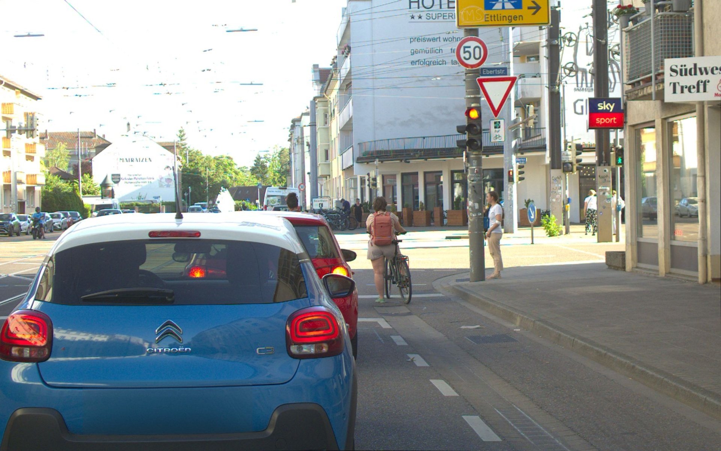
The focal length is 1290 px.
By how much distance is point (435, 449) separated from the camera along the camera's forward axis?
8190mm

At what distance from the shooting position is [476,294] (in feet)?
67.0

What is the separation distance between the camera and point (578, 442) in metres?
8.40

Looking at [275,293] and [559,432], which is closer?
[275,293]

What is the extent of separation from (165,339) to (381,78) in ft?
227

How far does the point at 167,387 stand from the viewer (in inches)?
218

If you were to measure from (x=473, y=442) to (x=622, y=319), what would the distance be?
691 centimetres

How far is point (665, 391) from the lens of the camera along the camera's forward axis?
10.1m

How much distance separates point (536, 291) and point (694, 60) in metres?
4.15

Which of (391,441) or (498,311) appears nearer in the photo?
(391,441)

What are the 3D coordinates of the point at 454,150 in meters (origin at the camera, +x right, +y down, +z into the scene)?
(5.03, -3.65, 66.77)

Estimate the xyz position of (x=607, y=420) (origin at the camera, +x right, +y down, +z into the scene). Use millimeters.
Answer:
(1785, 1418, 9200)

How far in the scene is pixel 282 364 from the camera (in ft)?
18.5

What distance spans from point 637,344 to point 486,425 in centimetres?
391

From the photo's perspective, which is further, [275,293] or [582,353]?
[582,353]

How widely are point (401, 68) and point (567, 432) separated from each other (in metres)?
65.9

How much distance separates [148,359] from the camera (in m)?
5.58

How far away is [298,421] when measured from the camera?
5544mm

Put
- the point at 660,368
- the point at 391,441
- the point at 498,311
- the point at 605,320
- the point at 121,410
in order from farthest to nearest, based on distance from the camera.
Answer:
the point at 498,311 > the point at 605,320 > the point at 660,368 > the point at 391,441 > the point at 121,410

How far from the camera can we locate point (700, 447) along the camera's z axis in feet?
26.3

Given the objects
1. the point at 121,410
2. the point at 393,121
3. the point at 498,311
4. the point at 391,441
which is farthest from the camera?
the point at 393,121

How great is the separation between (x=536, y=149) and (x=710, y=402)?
181 ft

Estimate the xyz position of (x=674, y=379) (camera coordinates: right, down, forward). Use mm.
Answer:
(2506, 1244, 10181)
